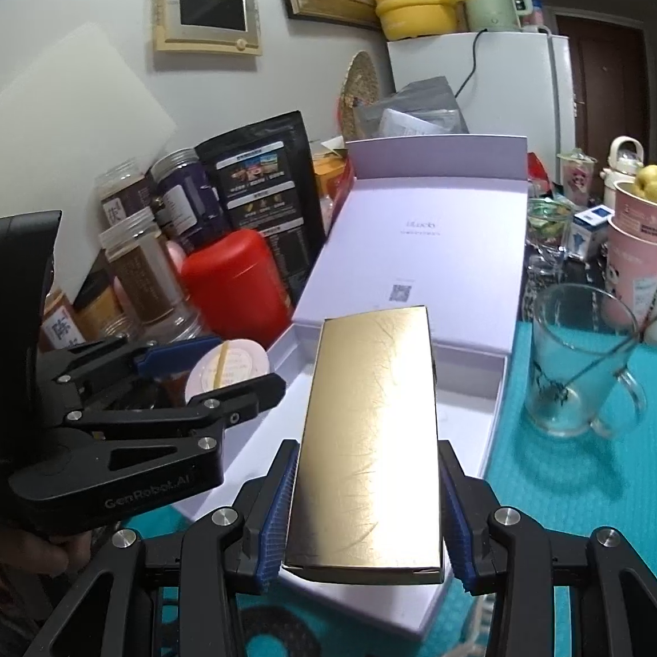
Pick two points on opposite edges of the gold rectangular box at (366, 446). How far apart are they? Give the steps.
Actual span: about 4.3 cm
Endpoints: (301, 448), (437, 444)
Apparent span = sqrt((437 - 301)^2 + (448 - 444)^2) = 136 px
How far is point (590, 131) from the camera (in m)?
2.39
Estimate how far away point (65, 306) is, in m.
0.25
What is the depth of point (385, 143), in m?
0.37
